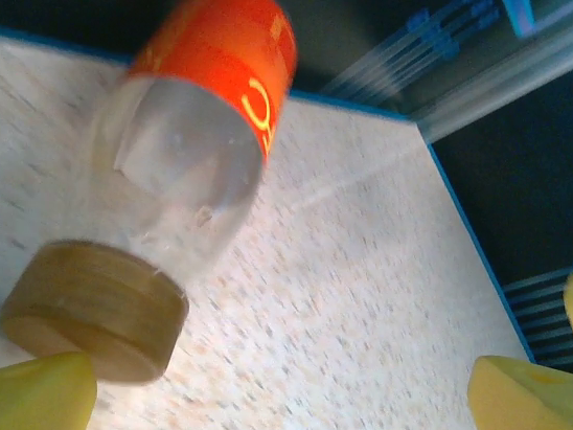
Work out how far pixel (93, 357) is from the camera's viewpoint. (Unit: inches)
3.7 in

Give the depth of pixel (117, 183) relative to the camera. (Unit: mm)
106 mm

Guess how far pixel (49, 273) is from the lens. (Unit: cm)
8.6 cm

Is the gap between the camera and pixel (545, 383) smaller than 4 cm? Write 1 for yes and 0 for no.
0

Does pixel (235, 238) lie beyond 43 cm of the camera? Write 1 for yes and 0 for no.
0

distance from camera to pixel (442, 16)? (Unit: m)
0.318 m

